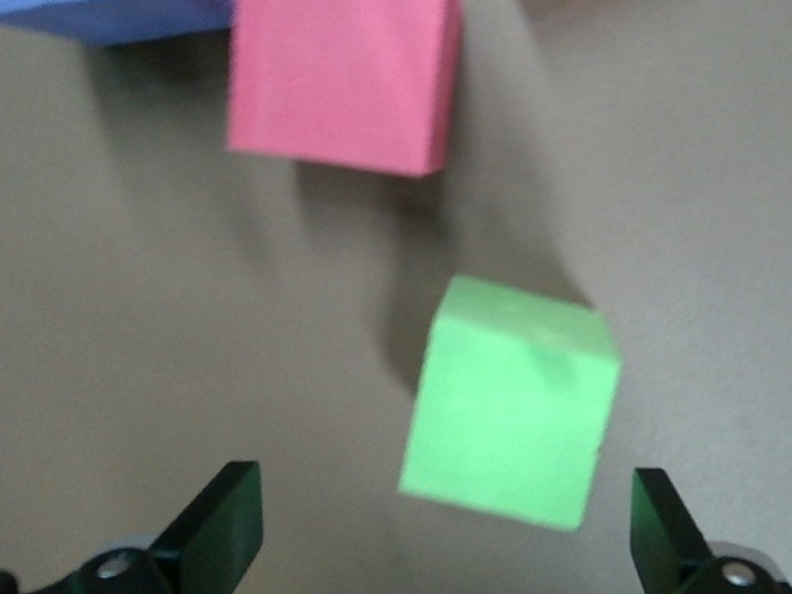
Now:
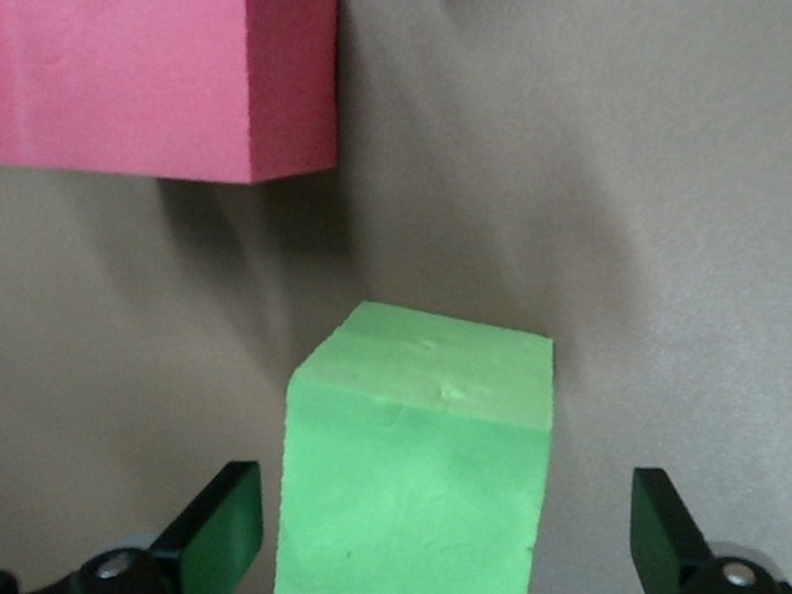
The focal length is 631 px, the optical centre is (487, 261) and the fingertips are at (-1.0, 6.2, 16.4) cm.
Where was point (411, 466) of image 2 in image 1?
[513, 388]
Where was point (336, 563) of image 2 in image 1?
[454, 458]
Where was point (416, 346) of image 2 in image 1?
[511, 306]
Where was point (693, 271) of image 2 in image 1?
[705, 267]
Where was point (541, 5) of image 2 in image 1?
[611, 60]
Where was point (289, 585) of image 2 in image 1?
[415, 473]
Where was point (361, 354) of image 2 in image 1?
[475, 308]
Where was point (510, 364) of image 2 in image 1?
[578, 324]
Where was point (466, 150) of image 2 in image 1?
[543, 163]
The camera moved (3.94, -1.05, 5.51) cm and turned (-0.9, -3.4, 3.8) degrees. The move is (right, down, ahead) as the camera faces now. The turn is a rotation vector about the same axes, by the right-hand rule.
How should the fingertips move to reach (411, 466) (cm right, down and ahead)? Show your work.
Match in image 1: (513, 388)
Lens distortion: small
Without the rotation = (513, 388) rotated by (0.9, 3.4, -3.8) degrees = (559, 375)
Parallax in x = 559 - 411 = 148 px
Pixels from centre = 559 - 487 = 72 px
Depth = (focal length * move right - pixels from centre * move ahead) / parallax = (631 * 3.94 - 72 * 5.51) / 148 = (2486.14 - 396.72) / 148 = 2089.42 / 148 = 14.1 cm
Right of the camera = (x - centre x) * depth / focal length = (411 - 487) * 14.1 / 631 = -1.7 cm
Down from the camera = (y - centre y) * depth / focal length = (466 - 261) * 14.1 / 631 = 4.6 cm
Offset = (right, down, depth) - fingertips = (-1.7, 4.6, 14.1) - (-1.0, 6.2, 16.4) = (-0.7, -1.6, -2.3) cm
Is that point where the fingertips would close? no
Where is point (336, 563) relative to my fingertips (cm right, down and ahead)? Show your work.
Match in image 1: (454, 458)
Lens distortion: small
Without the rotation = (454, 458) rotated by (0.9, 3.4, -3.8) degrees = (504, 448)
Parallax in x = 504 - 336 = 168 px
Pixels from centre = 504 - 487 = 17 px
Depth = (focal length * move right - pixels from centre * move ahead) / parallax = (631 * 3.94 - 17 * 5.51) / 168 = (2486.14 - 93.67) / 168 = 2392.47 / 168 = 14.2 cm
Right of the camera = (x - centre x) * depth / focal length = (336 - 487) * 14.2 / 631 = -3.4 cm
Down from the camera = (y - centre y) * depth / focal length = (563 - 261) * 14.2 / 631 = 6.8 cm
Offset = (right, down, depth) - fingertips = (-3.4, 6.8, 14.2) - (-1.0, 6.2, 16.4) = (-2.4, 0.6, -2.2) cm
Is that point where the fingertips would close? maybe
